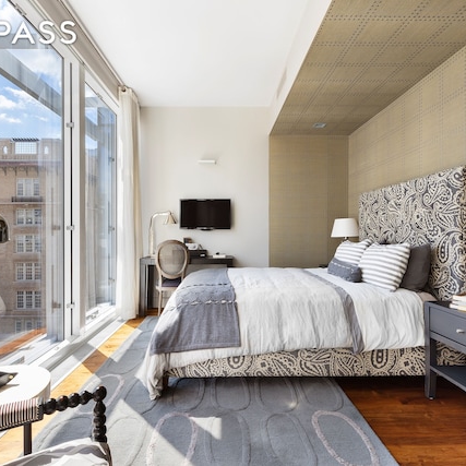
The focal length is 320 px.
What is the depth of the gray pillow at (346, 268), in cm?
277.2
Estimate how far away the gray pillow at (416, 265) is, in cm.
239.3
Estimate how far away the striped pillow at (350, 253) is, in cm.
306.1
